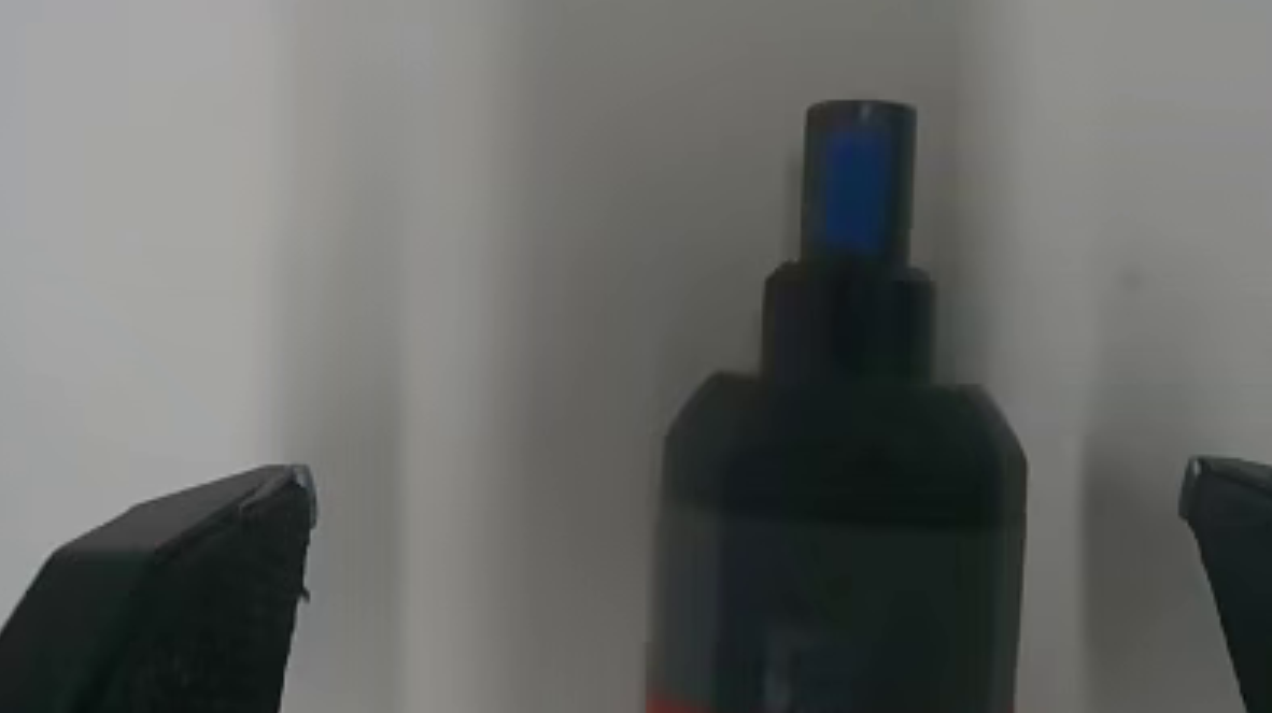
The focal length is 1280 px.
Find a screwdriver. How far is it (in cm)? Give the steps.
Position in the image: (841, 708)
Endpoints: (651, 623), (1019, 640)
Apparent size = √((1019 - 651)² + (640 - 623)²) = 368 px
Physical size ≈ 3.0 cm
Distance from the camera = focal length × physical size / apparent size = 1280 × 3.0 / 368 = 10.4 cm
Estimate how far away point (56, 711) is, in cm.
6.4
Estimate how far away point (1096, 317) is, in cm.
12.0
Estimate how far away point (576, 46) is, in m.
0.130
